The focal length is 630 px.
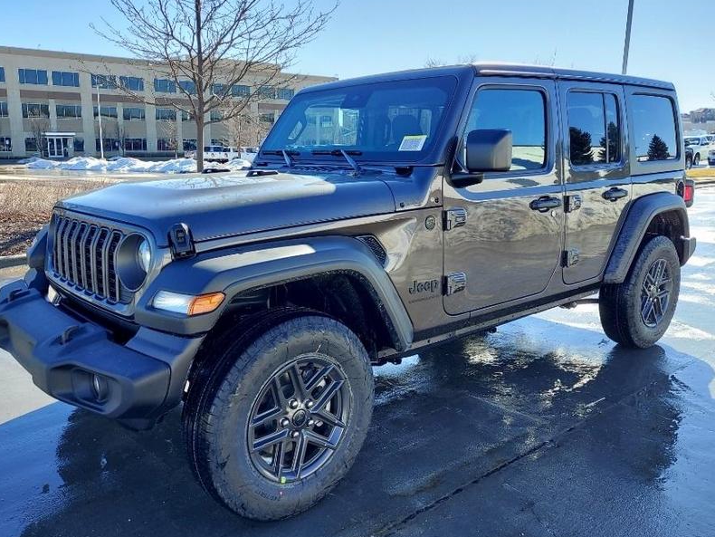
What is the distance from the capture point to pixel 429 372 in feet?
15.2

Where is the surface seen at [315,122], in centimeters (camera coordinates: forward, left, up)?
(407, 28, 95)

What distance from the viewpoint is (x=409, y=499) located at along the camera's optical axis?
2.97m

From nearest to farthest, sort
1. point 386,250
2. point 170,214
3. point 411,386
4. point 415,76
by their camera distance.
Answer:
point 170,214, point 386,250, point 415,76, point 411,386

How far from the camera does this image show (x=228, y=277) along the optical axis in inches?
95.2

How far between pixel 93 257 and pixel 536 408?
9.20 ft

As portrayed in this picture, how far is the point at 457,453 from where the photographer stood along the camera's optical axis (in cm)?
342

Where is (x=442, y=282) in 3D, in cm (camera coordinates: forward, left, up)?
(331, -45, -8)

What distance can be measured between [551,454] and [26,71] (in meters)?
70.3

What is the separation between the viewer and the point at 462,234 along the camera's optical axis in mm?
3367

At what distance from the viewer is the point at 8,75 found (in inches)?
2384

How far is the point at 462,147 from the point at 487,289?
2.71ft

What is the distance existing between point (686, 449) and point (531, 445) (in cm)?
84

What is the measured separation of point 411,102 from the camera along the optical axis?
3.58 metres

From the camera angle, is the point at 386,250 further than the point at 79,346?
Yes

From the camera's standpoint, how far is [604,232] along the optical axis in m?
4.42

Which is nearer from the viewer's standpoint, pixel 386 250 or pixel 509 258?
pixel 386 250

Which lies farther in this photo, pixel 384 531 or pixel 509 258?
pixel 509 258

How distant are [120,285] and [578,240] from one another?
293 centimetres

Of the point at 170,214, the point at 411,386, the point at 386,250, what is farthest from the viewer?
the point at 411,386

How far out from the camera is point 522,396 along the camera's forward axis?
167 inches

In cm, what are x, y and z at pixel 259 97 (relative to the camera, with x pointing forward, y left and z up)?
(1082, 171, 298)

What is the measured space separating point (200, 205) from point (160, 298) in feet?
1.47
